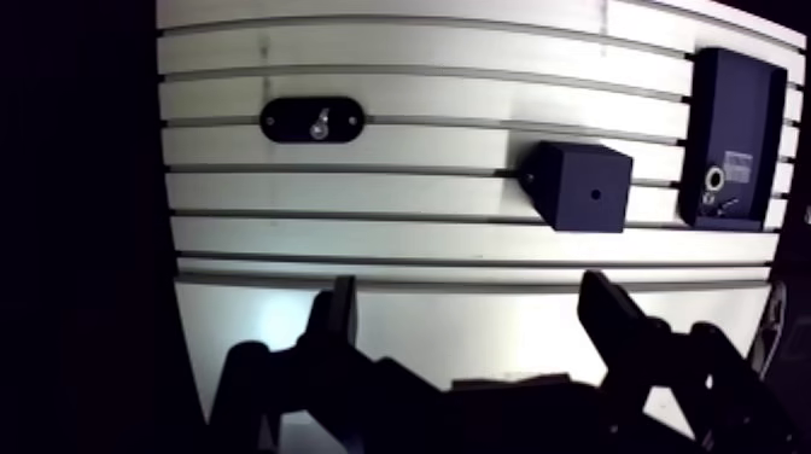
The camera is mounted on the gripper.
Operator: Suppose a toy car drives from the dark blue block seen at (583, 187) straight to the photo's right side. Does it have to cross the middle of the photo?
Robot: No
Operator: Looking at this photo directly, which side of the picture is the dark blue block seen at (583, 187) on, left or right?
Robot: Right
